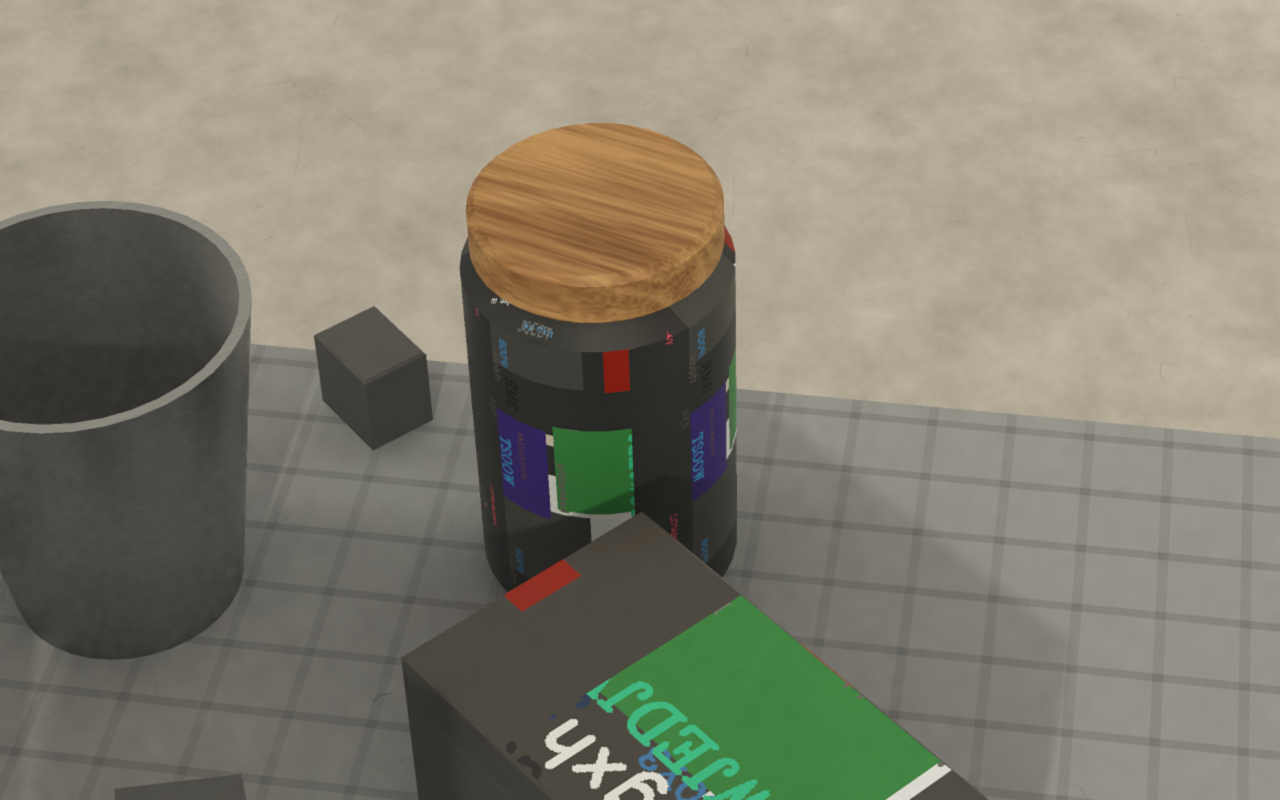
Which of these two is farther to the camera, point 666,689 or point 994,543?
point 994,543

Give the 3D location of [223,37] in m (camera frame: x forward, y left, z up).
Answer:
(2.046, 0.296, 0.258)

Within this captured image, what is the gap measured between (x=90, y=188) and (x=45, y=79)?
0.437ft

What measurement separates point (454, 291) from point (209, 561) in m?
1.099

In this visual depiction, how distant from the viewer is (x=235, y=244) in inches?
73.81

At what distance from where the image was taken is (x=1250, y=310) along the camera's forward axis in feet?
5.907

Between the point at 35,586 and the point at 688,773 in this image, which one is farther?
the point at 35,586

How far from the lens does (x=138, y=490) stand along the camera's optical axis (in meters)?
0.702

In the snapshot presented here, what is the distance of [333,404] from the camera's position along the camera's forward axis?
81.7cm

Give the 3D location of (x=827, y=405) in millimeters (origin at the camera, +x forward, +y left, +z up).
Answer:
(817, -53, -2)

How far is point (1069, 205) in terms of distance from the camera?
1.882 m

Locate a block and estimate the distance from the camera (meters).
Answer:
(373, 377), 0.791 meters

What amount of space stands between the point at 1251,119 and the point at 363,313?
1.246 metres

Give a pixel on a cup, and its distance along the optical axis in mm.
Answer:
(144,479), 700 mm

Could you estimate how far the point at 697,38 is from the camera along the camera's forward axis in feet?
6.659

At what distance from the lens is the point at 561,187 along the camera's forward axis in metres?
0.697

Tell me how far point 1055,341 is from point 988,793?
109.4cm

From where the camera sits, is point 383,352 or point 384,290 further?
point 384,290

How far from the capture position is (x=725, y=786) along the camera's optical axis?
24.32 inches
